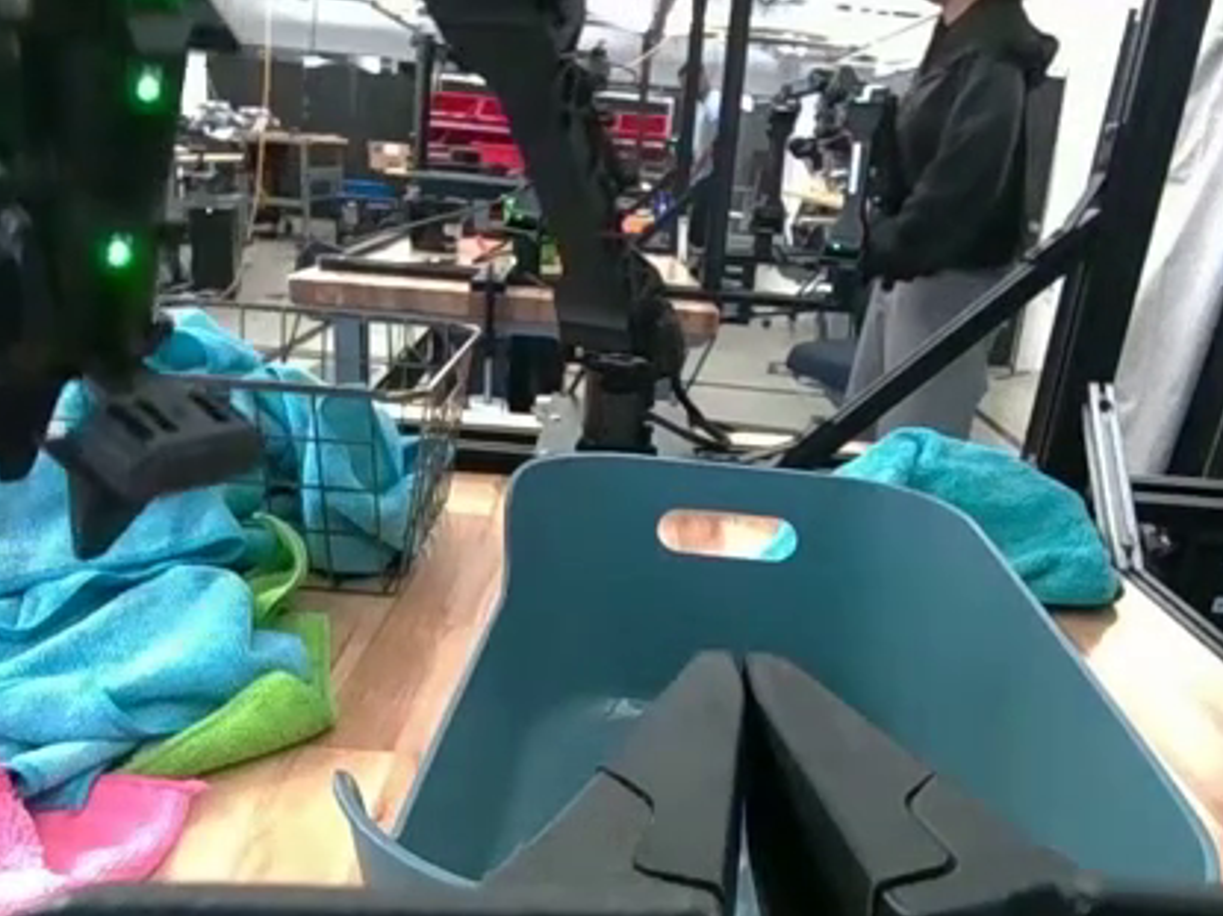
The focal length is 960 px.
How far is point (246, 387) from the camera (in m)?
0.476
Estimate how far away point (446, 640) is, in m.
0.511
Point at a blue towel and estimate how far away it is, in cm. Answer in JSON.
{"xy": [331, 484], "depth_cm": 53.0}
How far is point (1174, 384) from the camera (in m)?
3.407
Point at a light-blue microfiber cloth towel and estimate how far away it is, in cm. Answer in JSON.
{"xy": [1018, 502], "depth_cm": 62.3}
